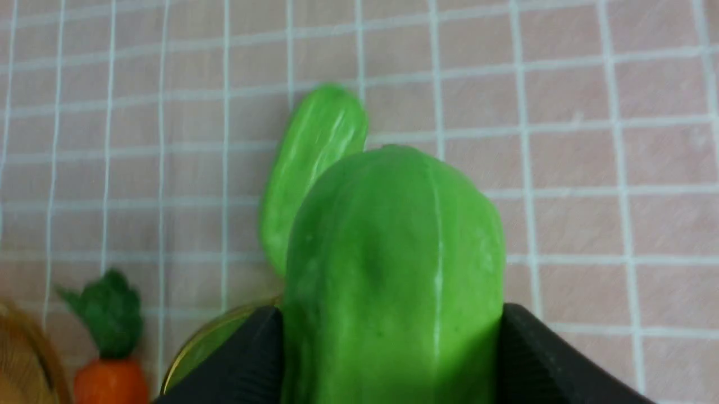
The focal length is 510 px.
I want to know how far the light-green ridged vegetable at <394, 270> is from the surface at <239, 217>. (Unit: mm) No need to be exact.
The light-green ridged vegetable at <394, 270> and the surface at <239, 217> are 251 mm apart.
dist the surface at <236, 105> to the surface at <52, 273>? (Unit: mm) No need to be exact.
In the real scene, the surface at <236, 105> and the surface at <52, 273> are separated by 178 mm, point to point.
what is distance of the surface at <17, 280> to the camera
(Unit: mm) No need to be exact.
The distance from the camera to the surface at <17, 280> is 367 mm.
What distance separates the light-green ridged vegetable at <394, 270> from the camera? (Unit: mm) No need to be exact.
From the viewpoint of this photo, the light-green ridged vegetable at <394, 270> is 91 mm away.
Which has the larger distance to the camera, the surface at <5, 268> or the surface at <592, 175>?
Comparing how far the surface at <5, 268> and the surface at <592, 175> are from the camera, the farther is the surface at <5, 268>.
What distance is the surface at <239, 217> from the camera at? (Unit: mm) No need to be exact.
Relative to the camera, the surface at <239, 217> sits at a depth of 326 mm.
